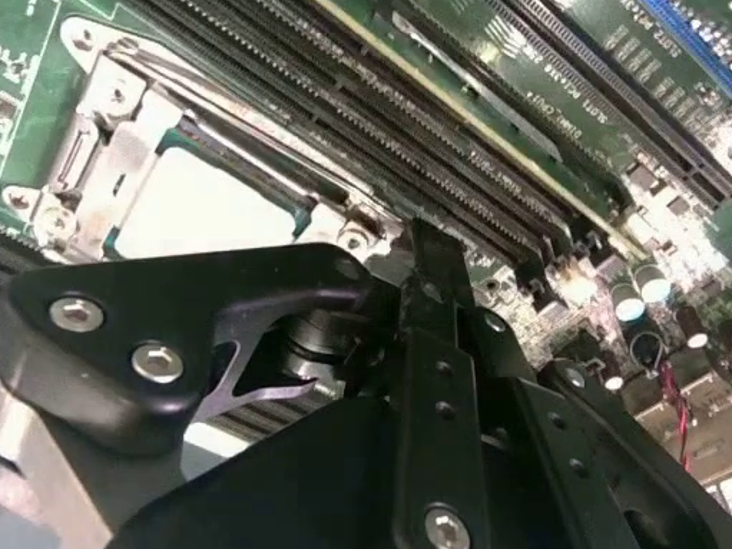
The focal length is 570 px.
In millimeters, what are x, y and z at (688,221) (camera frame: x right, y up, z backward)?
(91, 15, -156)

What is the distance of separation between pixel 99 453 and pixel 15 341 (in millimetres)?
17

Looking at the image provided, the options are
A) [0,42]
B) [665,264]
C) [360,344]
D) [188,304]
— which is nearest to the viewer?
[188,304]

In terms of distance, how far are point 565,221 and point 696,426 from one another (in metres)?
0.09

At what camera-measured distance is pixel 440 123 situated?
14.1cm

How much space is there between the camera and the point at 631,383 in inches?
7.63

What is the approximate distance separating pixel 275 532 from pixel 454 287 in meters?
0.08

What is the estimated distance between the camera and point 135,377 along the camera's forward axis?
70 millimetres

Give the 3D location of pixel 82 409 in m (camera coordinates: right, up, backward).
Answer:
(-0.034, -0.016, -0.070)

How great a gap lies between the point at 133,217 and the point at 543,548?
0.434ft

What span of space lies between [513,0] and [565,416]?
8.3 centimetres

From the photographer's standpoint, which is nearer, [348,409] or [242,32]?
[348,409]

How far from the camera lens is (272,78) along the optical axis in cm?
13.6

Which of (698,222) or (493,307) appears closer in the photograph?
(698,222)

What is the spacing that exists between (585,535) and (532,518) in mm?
10

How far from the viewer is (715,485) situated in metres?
0.17

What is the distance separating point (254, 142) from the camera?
0.15m

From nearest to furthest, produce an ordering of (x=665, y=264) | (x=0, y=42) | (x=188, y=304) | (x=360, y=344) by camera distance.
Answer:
1. (x=188, y=304)
2. (x=360, y=344)
3. (x=0, y=42)
4. (x=665, y=264)

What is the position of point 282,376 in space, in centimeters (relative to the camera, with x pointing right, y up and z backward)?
(-1.6, -2.0, -11.1)

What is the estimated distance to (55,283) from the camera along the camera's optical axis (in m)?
0.08

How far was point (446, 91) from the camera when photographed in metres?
0.13

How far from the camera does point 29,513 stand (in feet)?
0.27

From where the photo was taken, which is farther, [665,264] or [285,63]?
[665,264]
